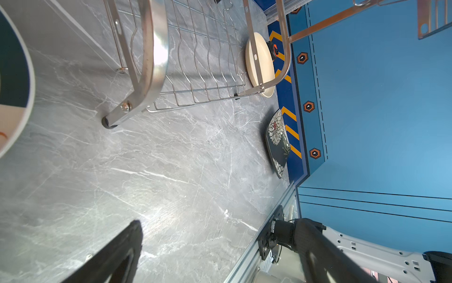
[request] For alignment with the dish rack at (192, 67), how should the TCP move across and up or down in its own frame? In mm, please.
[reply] 52 millimeters left, 65 millimeters up
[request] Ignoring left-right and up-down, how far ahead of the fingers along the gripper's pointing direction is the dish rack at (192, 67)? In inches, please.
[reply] 11.2 inches
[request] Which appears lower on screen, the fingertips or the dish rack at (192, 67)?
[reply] the fingertips
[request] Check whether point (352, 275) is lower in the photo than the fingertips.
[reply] yes
